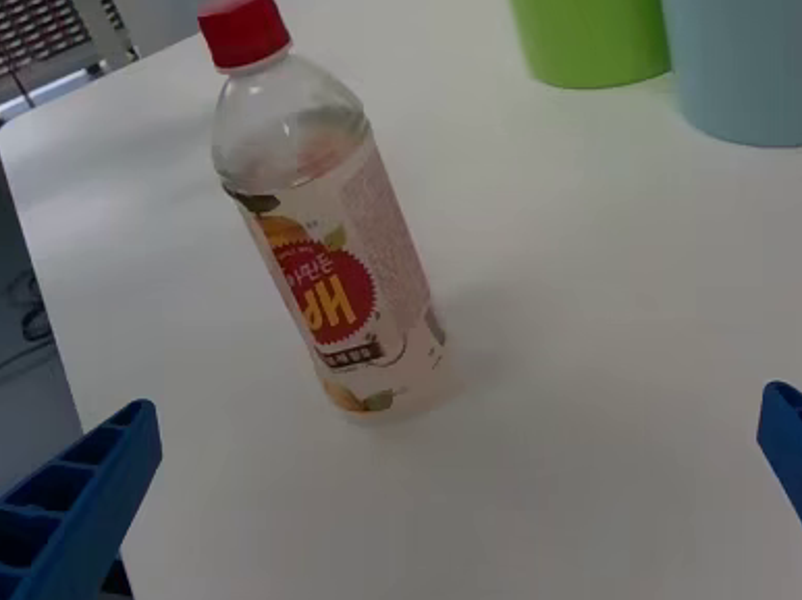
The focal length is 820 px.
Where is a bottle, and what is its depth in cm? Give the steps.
Location: (308, 175)
Edges: (249, 229), (387, 177)
Apparent size = √((387 - 249)² + (229 - 177)²) = 147 px
Real size ≈ 6.2 cm
Distance from the camera = focal length · real size / apparent size = 820 · 6.2 / 147 = 34.6 cm
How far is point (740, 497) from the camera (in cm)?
31.3
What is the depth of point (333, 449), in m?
0.386
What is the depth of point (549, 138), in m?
0.577
